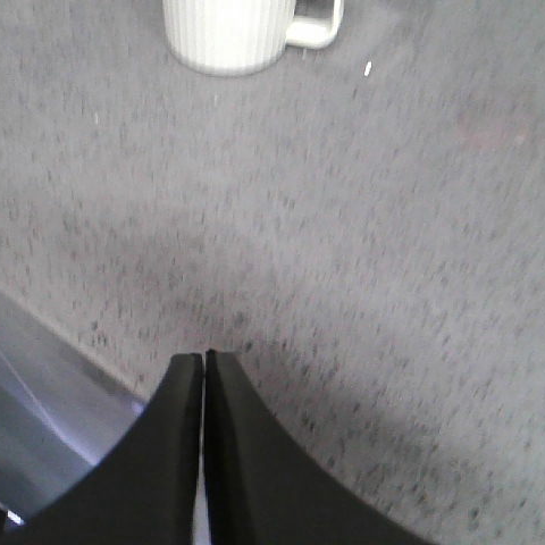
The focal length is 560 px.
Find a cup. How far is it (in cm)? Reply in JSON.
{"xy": [217, 36], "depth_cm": 31.1}
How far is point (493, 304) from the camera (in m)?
0.247
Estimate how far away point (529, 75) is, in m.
0.333
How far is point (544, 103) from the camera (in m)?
0.319
